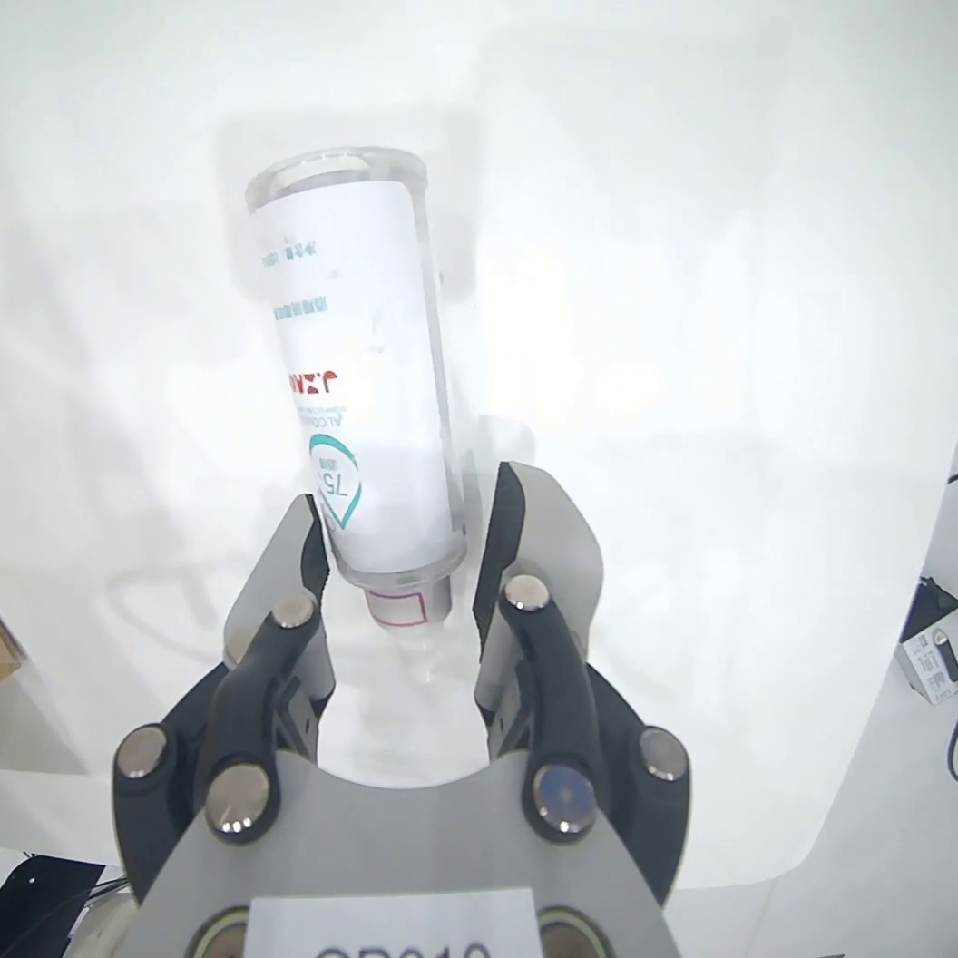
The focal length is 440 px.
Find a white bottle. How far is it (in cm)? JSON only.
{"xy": [340, 220], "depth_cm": 8.6}
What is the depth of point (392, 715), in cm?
18.6
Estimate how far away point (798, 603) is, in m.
0.142
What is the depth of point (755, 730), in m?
0.166
